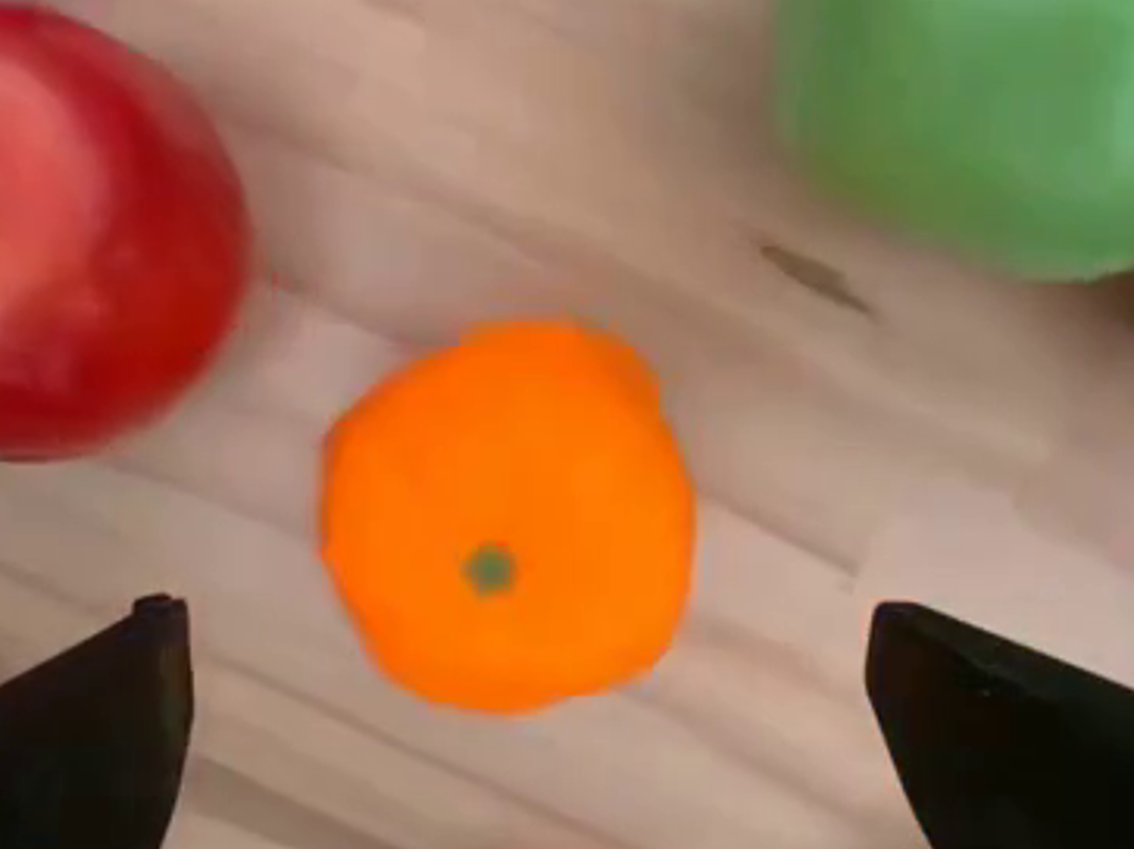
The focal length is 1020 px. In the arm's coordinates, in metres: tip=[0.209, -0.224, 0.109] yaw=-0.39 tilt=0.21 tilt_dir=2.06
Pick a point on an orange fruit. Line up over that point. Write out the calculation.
Orange fruit: at (507, 516)
Where the gripper would land: (572, 503)
Gap right in the image: about -0.010 m
Gap up in the image: about -0.002 m
Image right, in the arm's axes = (cos(yaw), sin(yaw)) = (cos(-0.39), sin(-0.39)) = (0.925, -0.380)
Image up, in the arm's axes = (-sin(yaw), cos(yaw)) = (0.380, 0.925)
Move = gap right * image right + gap up * image up = -0.010 * (0.925, -0.380) + (-0.002) * (0.380, 0.925) = (-0.010, 0.002) m
Goal = tip + move = (0.209, -0.224) + (-0.010, 0.002) = (0.199, -0.222) m
Distance to move = sqrt((-0.010)^2 + 0.002^2) = 0.010 m
Lined up before moving (within 0.02 m)? 0.010 < 0.02, so yes
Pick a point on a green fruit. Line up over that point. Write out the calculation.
Green fruit: at (1101, 54)
Where the gripper would land: (572, 503)
Gap right in the image: about 0.064 m
Gap up in the image: about 0.065 m
Image right, in the arm's axes = (cos(yaw), sin(yaw)) = (cos(-0.39), sin(-0.39)) = (0.925, -0.380)
Image up, in the arm's axes = (-sin(yaw), cos(yaw)) = (0.380, 0.925)
Move = gap right * image right + gap up * image up = 0.064 * (0.925, -0.380) + 0.065 * (0.380, 0.925) = (0.084, 0.036) m
Goal = tip + move = (0.209, -0.224) + (0.084, 0.036) = (0.293, -0.188) m
Distance to move = sqrt(0.084^2 + 0.036^2) = 0.091 m
Lined up before moving (within 0.02 m)? 0.091 >= 0.02, so no
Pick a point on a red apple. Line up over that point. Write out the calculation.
Red apple: at (10, 226)
Where the gripper would land: (572, 503)
Gap right in the image: about -0.084 m
Gap up in the image: about 0.043 m
Image right, in the arm's axes = (cos(yaw), sin(yaw)) = (cos(-0.39), sin(-0.39)) = (0.925, -0.380)
Image up, in the arm's axes = (-sin(yaw), cos(yaw)) = (0.380, 0.925)
Move = gap right * image right + gap up * image up = -0.084 * (0.925, -0.380) + 0.043 * (0.380, 0.925) = (-0.061, 0.072) m
Goal = tip + move = (0.209, -0.224) + (-0.061, 0.072) = (0.148, -0.152) m
Distance to move = sqrt((-0.061)^2 + 0.072^2) = 0.094 m
Lined up before moving (within 0.02 m)? 0.094 >= 0.02, so no
